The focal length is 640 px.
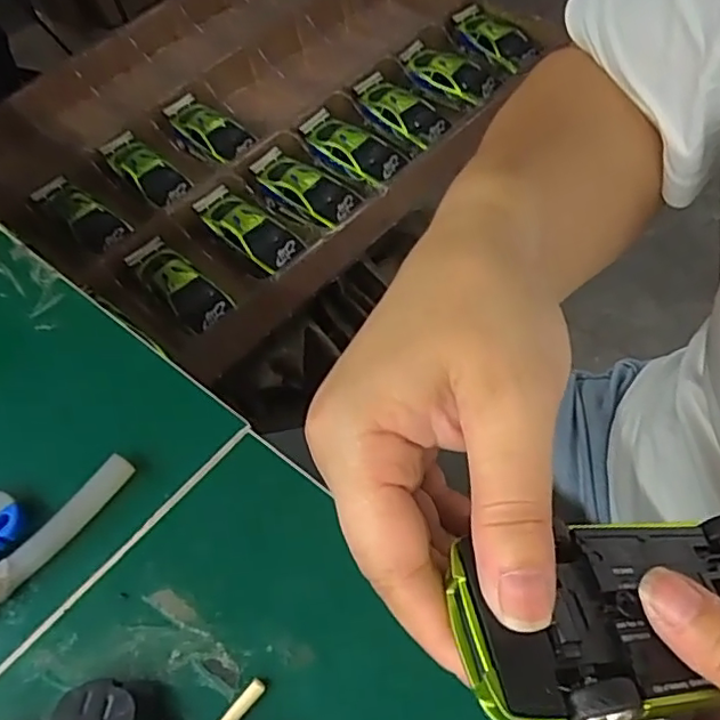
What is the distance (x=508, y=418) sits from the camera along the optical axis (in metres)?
0.15

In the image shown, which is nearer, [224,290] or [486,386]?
[486,386]

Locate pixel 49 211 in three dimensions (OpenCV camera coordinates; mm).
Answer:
(-302, -144, 665)

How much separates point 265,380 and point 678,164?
564 mm

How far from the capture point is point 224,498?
10.63 inches

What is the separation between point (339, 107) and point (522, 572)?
65.5cm

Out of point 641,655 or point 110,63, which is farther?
point 110,63

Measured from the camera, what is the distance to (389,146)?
68.6 cm

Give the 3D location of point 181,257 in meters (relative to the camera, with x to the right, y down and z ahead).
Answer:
(-0.165, -0.095, 0.626)

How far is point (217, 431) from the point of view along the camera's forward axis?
0.942ft

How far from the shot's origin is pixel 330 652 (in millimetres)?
230

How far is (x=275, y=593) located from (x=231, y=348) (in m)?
0.37

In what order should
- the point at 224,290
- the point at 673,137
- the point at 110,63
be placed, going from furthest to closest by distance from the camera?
the point at 110,63 → the point at 224,290 → the point at 673,137

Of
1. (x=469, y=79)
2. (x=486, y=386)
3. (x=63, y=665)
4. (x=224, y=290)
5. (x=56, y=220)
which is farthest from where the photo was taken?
(x=469, y=79)

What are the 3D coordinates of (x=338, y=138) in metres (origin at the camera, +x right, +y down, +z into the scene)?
(-0.021, -0.231, 0.692)

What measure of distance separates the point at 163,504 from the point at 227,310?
13.24 inches

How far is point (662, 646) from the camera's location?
159 millimetres

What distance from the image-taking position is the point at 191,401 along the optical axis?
0.978ft

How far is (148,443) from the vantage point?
290mm

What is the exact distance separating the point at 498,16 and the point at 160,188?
0.45m

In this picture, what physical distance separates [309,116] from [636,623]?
0.66 m

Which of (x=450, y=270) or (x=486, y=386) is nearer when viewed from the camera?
(x=486, y=386)

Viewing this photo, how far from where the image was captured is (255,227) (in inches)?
25.12
